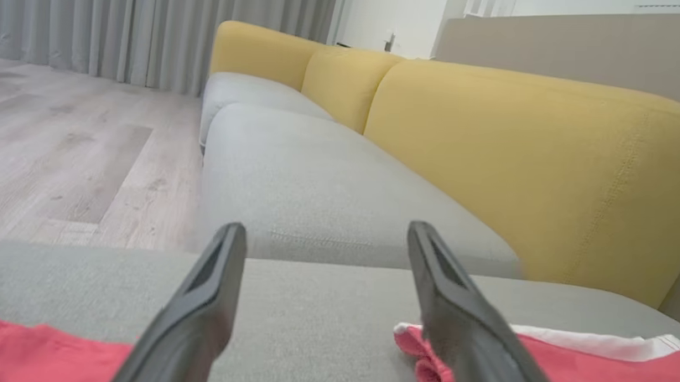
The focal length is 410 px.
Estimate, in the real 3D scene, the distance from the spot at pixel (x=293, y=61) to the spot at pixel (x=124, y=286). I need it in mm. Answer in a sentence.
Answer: The Euclidean distance from the spot at pixel (x=293, y=61) to the spot at pixel (x=124, y=286) measures 2547 millimeters.
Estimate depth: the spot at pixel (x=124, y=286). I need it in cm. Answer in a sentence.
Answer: The spot at pixel (x=124, y=286) appears at a camera distance of 31 centimeters.
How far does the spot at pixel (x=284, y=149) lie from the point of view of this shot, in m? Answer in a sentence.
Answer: Seen from the camera, the spot at pixel (x=284, y=149) lies at a depth of 0.93 meters.
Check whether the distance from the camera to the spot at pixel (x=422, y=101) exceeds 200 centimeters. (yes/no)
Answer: no
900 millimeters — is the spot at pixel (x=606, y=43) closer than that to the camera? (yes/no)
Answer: no
